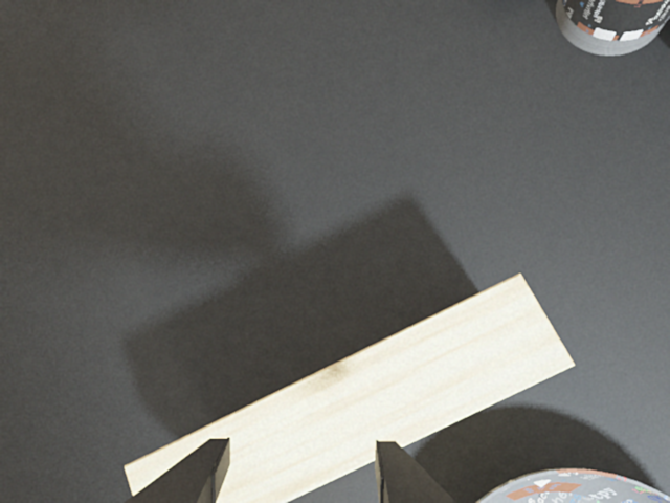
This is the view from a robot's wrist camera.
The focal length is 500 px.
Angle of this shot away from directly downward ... 17 degrees
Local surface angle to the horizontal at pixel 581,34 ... 89 degrees
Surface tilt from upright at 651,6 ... 0 degrees
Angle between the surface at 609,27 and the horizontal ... 90 degrees
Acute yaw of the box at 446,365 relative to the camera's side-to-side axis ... 25 degrees
